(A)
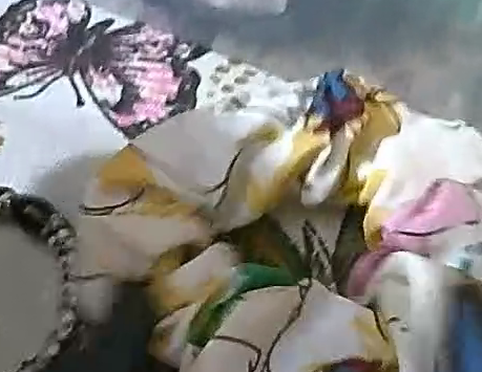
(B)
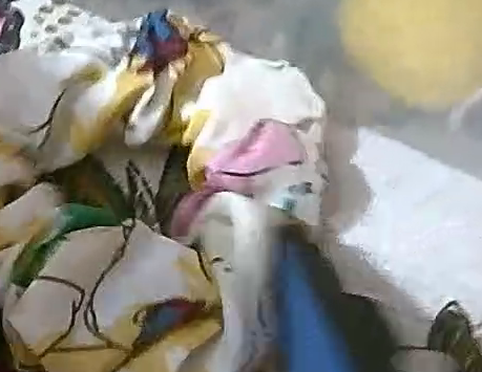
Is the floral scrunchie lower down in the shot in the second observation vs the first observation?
No.
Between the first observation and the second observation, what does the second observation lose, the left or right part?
Left.
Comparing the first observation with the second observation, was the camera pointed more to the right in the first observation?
No.
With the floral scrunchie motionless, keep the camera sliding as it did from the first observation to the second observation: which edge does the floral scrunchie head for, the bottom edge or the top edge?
The top edge.
